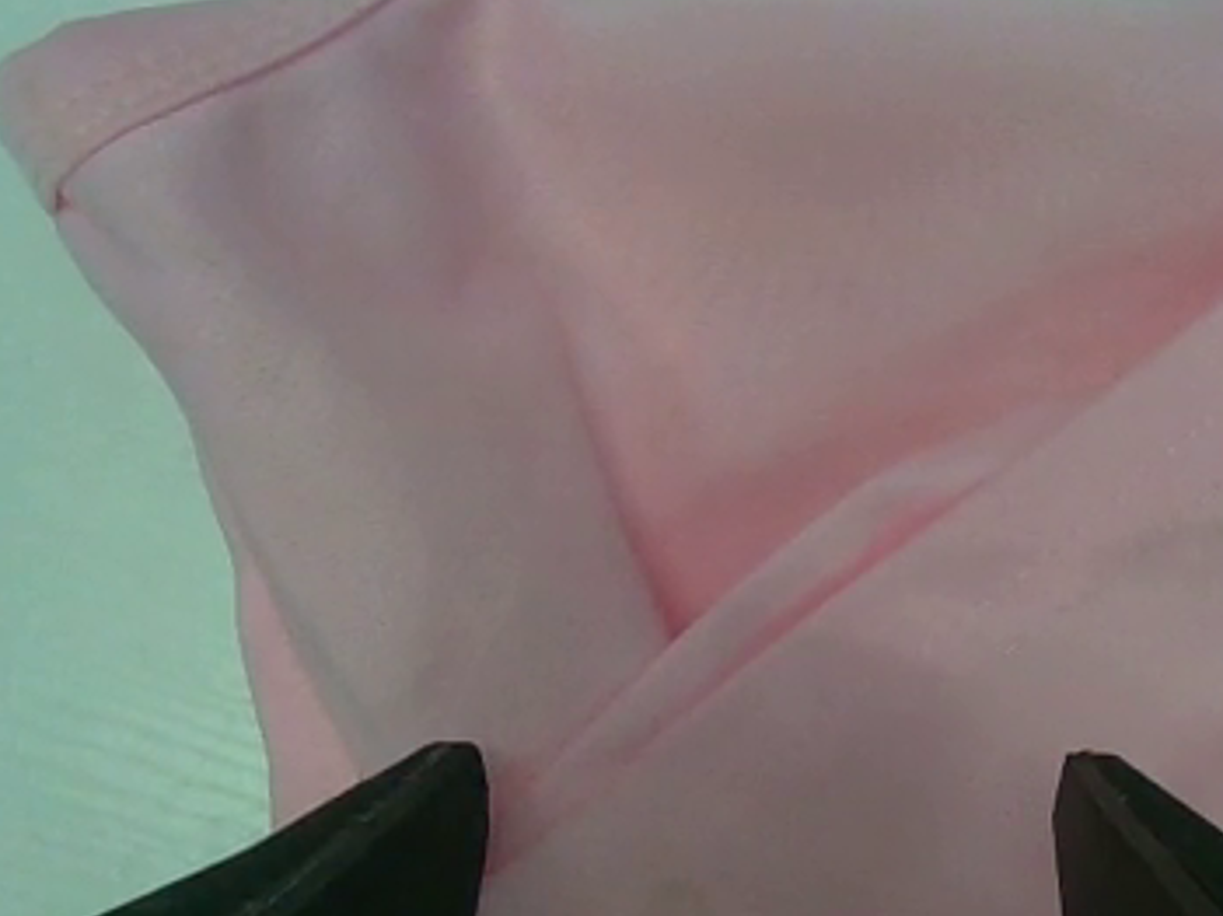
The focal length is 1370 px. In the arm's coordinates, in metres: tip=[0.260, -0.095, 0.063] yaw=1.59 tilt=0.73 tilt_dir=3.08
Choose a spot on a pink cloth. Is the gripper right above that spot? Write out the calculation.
Pink cloth: at (864, 568)
Going straight down, the gripper lands at: (760, 738)
Offset right in the image ≈ 0.012 m
Offset up in the image ≈ 0.020 m
Image right, in the arm's axes = (cos(yaw), sin(yaw)) = (cos(1.59), sin(1.59)) = (-0.019, 1.000)
Image up, in the arm's axes = (-sin(yaw), cos(yaw)) = (-1.000, -0.019)
Move = offset right × image right + offset up × image up = 0.012 × (-0.019, 1.000) + 0.020 × (-1.000, -0.019) = (-0.020, 0.012) m
Goal = tip + move = (0.260, -0.095) + (-0.020, 0.012) = (0.240, -0.083) m
Length of the move = √((-0.020)² + 0.012²) = 0.023 m
Lined up (within 0.02 m)? 0.023 ≥ 0.02, so no
